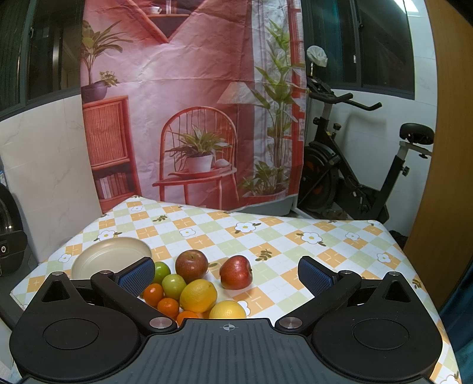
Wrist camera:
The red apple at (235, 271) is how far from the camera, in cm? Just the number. 36.9
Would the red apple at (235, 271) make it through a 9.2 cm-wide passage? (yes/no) yes
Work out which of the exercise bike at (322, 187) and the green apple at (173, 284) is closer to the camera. green apple
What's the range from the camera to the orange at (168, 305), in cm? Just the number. 32.9
